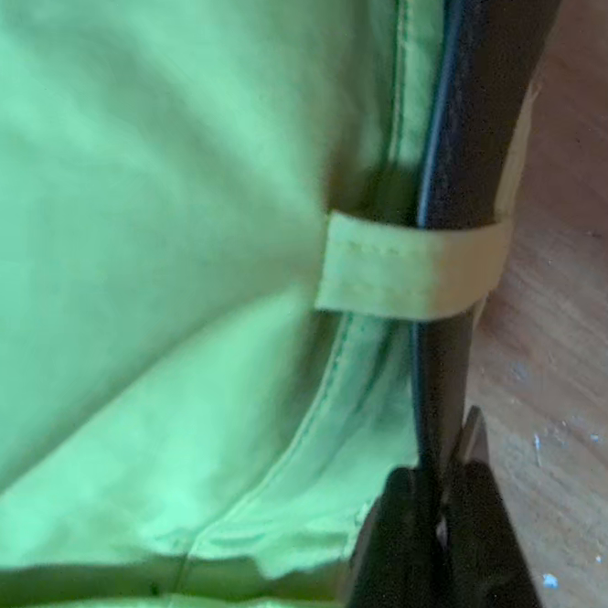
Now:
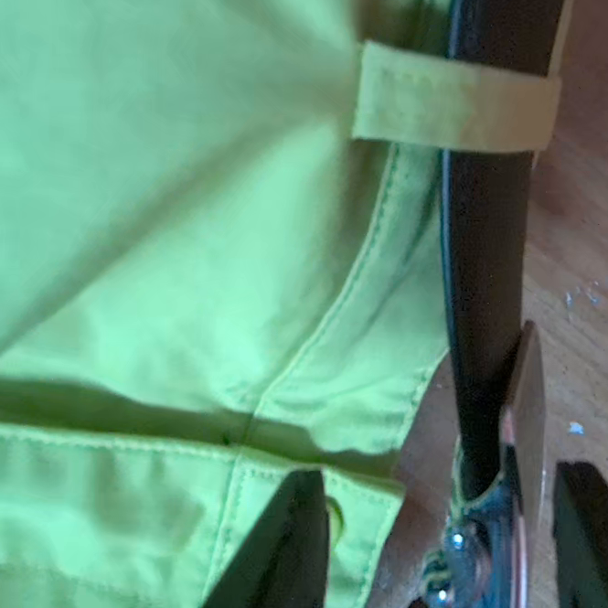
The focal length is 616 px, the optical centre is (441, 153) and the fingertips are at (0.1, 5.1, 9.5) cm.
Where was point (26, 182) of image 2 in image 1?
out of view
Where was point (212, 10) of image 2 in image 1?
[174, 184]
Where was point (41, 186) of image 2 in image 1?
out of view
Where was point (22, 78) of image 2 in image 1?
out of view
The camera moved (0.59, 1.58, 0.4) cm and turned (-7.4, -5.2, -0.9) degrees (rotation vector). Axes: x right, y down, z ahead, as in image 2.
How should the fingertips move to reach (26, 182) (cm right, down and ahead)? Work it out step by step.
Match in image 1: out of view, so can't triangulate
Estimated depth ≈ 8.5 cm
Right of the camera = (x − centre x) × depth / focal length = (26 − 441) × 8.5 / 616 = -5.7 cm
Down from the camera = (y − centre y) × depth / focal length = (182 − 153) × 8.5 / 616 = 0.4 cm
From the fingertips = (right, down, depth) − fingertips = (-5.7, 0.4, 8.5) − (0.1, 5.1, 9.5) = (-5.8, -4.7, -1.0) cm
Between the fingers? no
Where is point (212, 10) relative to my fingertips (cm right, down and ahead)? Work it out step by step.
Match in image 1: (174, 184)
Lens distortion: small, but non-square pixels can throw off triangulation
Estimated depth ≈ 8.0 cm
Right of the camera ≈ -3.0 cm
Down from the camera ≈ -1.7 cm
From the fingertips = (right, down, depth) − fingertips = (-3.0, -1.7, 8.0) − (0.1, 5.1, 9.5) = (-3.1, -6.8, -1.5) cm
Between the fingers? no
